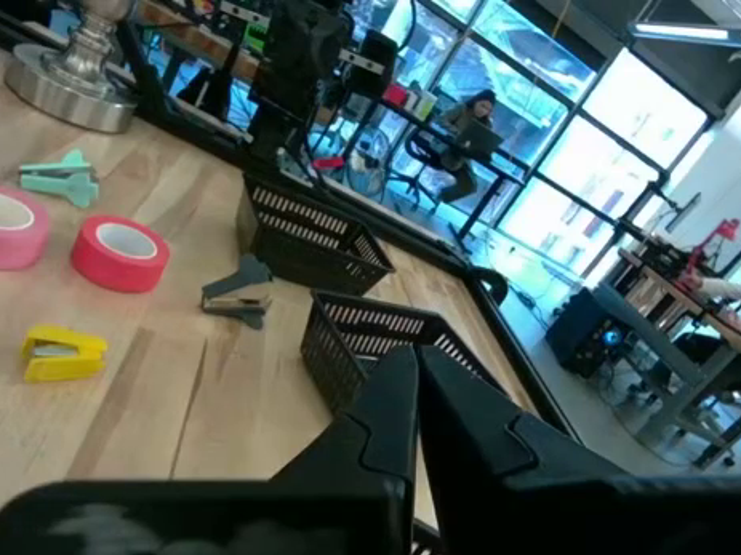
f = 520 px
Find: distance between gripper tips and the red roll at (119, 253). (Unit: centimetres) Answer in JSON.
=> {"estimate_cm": 30.9}
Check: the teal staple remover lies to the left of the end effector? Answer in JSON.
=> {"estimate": true}
